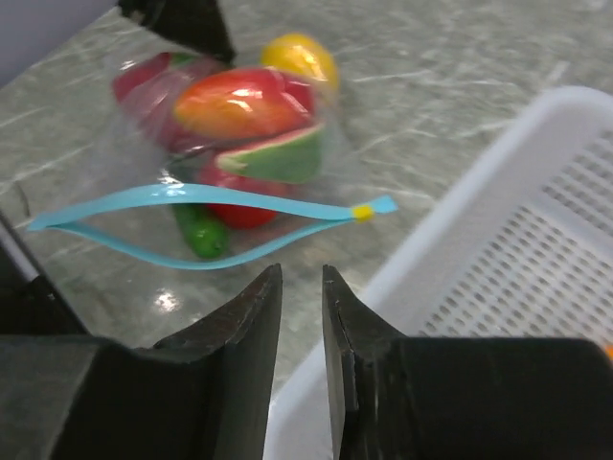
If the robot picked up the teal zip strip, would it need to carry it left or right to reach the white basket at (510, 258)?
right
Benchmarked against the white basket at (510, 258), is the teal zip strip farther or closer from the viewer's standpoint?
closer
